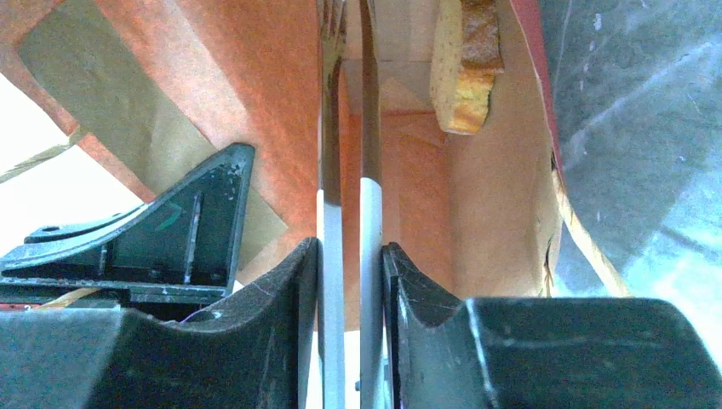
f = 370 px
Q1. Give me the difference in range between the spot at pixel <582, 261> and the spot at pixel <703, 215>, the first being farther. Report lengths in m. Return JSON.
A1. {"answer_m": 0.082}

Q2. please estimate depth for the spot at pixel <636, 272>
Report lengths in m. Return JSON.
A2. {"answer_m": 0.181}

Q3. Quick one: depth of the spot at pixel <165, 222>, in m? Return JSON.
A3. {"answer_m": 0.192}

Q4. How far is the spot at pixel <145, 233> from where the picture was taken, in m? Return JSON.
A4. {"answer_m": 0.189}

